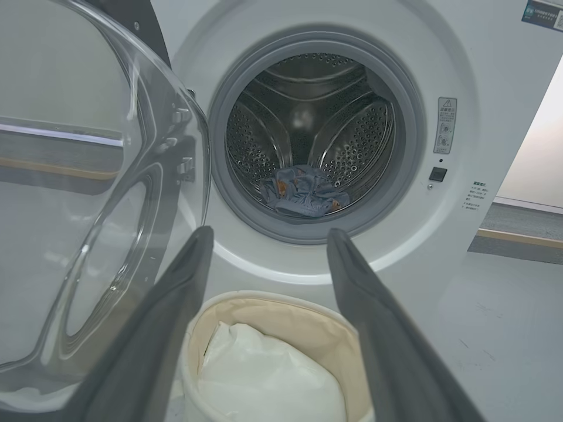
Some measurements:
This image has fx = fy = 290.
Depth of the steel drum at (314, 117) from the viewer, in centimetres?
67.2 centimetres.
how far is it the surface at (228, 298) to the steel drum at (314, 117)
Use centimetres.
44.5 centimetres.
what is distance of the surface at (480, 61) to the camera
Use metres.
0.348 metres.
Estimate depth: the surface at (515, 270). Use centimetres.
109.5 centimetres.
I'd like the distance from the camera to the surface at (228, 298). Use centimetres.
47.3 centimetres.
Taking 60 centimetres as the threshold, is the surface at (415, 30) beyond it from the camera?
Nope.
